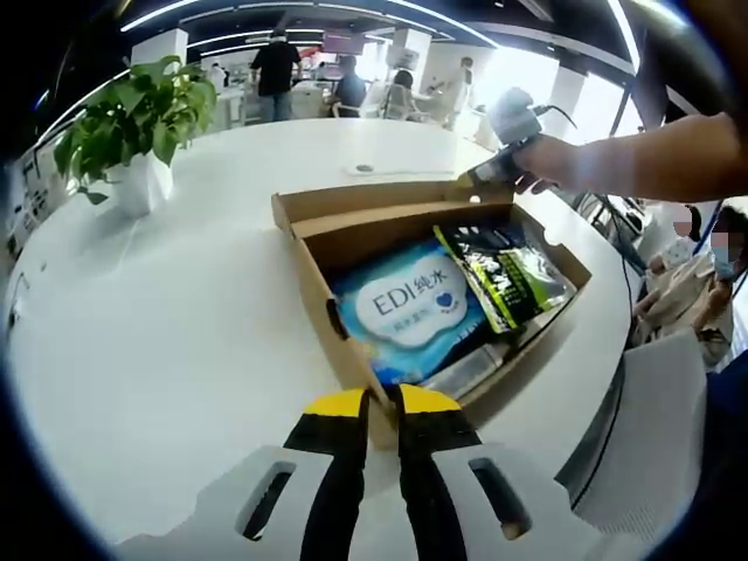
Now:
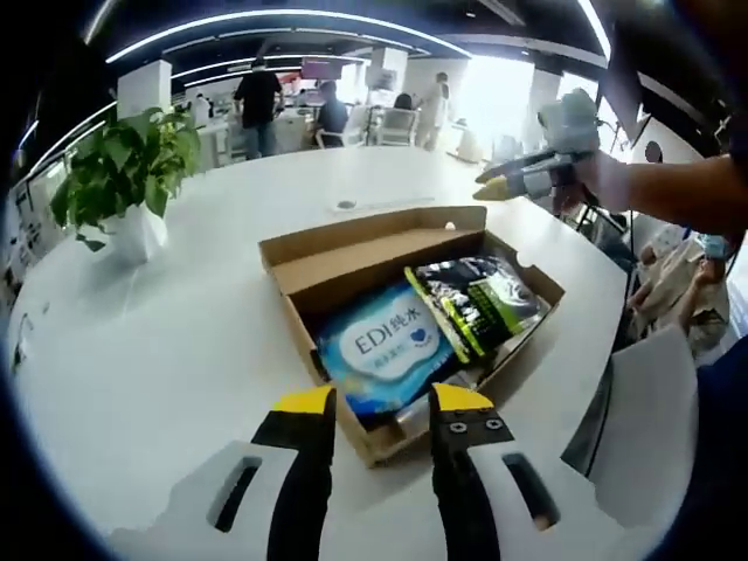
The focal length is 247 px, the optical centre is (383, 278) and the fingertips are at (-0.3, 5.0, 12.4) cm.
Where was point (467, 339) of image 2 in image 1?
[499, 308]
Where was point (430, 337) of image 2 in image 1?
[457, 302]
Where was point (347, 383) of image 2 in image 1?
[363, 347]
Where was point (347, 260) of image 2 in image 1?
[369, 217]
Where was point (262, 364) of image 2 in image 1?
[272, 321]
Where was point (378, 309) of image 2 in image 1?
[400, 267]
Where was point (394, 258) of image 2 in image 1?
[424, 214]
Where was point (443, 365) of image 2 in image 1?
[471, 334]
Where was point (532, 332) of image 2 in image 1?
[560, 312]
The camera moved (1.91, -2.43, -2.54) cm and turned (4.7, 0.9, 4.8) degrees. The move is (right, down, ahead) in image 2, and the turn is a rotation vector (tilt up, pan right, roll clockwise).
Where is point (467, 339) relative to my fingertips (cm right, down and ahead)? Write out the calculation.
Match in image 1: (499, 308)
Lens distortion: too large to triangulate
Estimated depth ≈ 21.8 cm
Right of the camera ≈ 7.8 cm
Down from the camera ≈ 5.7 cm
From the fingertips = (right, down, depth) − fingertips = (7.8, 5.7, 21.8) − (-0.3, 5.0, 12.4) = (8.1, 0.7, 9.4) cm
Between the fingers? no
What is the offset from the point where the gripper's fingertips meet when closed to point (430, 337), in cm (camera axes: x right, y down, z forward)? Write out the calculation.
Match in image 1: (457, 302)
Lens distortion: small
With the camera's turn undone = (457, 302) rotated by (-4.7, -0.9, -4.8) degrees = (456, 316)
Disparity in x = 456 − 430 = 26 px
Pixels from centre = 456 − 383 = 73 px
Depth = (focal length × move right − pixels from centre × move ahead) / disparity = (247 × 1.91 − 73 × (-2.54)) / 26 = (471.77 − (-185.42)) / 26 = 657.19 / 26 = 25.3 cm
Right of the camera ≈ 5.0 cm
Down from the camera ≈ 6.2 cm
From the fingertips = (right, down, depth) − fingertips = (5.0, 6.2, 25.3) − (-0.3, 5.0, 12.4) = (5.3, 1.2, 12.9) cm
Between the fingers? no
